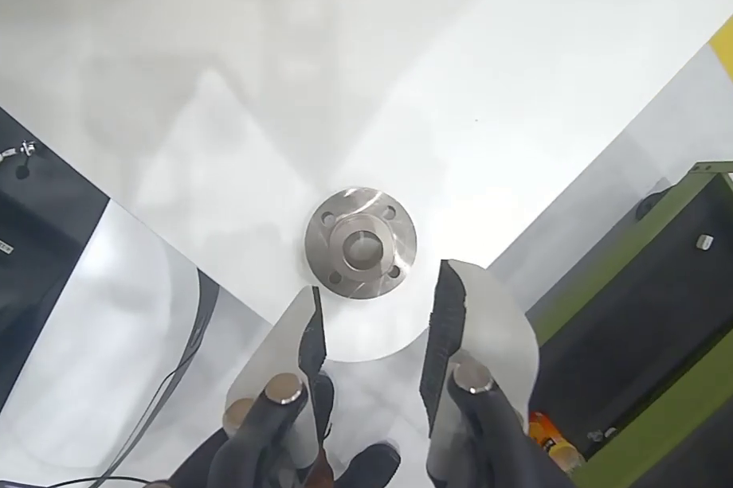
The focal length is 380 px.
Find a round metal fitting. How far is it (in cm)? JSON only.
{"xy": [359, 238], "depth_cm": 19.2}
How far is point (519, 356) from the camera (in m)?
0.098
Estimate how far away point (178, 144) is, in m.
0.181
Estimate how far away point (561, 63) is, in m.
0.178
